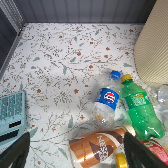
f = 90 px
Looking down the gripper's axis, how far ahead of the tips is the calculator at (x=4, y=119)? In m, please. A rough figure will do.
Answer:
roughly 0.14 m
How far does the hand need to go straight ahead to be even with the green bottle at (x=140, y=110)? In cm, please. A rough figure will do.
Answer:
roughly 11 cm
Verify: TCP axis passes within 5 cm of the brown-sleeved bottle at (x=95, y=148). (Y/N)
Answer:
N
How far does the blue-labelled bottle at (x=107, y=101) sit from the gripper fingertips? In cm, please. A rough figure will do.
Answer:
roughly 16 cm
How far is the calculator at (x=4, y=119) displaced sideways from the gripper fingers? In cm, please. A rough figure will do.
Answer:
20 cm left
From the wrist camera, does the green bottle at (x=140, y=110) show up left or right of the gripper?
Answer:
right
